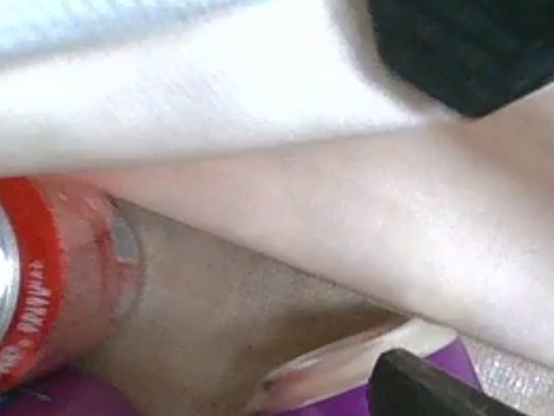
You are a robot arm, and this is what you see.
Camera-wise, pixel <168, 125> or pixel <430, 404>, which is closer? pixel <168, 125>
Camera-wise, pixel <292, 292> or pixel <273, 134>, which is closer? pixel <273, 134>
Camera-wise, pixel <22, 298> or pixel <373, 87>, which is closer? pixel <373, 87>
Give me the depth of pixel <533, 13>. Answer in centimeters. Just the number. 6.7
